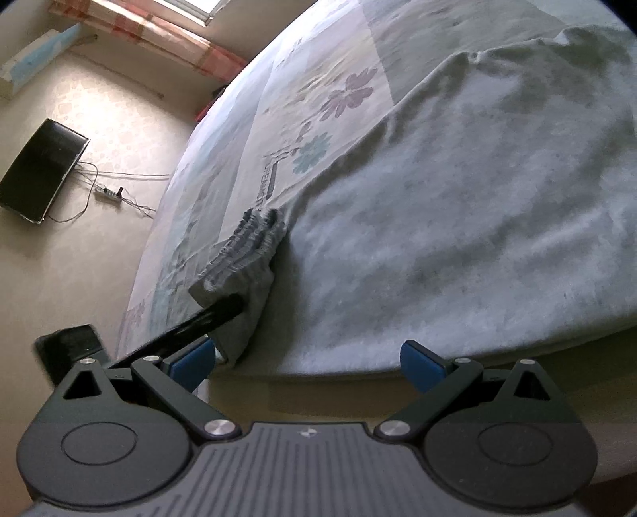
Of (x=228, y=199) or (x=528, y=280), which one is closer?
(x=528, y=280)

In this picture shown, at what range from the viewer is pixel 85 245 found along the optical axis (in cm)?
143.1

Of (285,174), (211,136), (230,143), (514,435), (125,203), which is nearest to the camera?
(514,435)

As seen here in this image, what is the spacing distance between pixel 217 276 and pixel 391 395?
7.17 inches

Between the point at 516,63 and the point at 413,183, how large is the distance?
153 mm

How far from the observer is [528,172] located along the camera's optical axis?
5.74 inches

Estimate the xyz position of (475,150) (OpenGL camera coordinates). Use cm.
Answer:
(12.3, 9.1, -18.1)

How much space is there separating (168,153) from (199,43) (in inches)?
39.75

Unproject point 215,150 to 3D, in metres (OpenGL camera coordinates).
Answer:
(-0.271, 0.353, -0.773)

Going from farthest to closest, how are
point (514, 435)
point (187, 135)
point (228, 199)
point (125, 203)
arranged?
point (187, 135) > point (125, 203) > point (228, 199) > point (514, 435)

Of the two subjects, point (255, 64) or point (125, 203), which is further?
point (125, 203)

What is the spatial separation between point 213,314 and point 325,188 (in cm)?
17.2

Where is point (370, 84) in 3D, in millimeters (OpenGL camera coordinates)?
(81, 249, -328)

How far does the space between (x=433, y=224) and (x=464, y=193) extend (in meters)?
0.032

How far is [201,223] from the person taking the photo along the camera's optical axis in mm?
600

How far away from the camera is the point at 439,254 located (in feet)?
0.598

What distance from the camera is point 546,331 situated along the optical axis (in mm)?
111

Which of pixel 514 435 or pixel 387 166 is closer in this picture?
pixel 514 435

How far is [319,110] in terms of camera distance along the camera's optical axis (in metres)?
0.404

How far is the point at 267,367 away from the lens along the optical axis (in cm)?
26.9

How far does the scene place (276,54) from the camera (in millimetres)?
820

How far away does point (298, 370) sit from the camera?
0.776 ft

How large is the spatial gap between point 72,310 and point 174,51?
219.4 cm
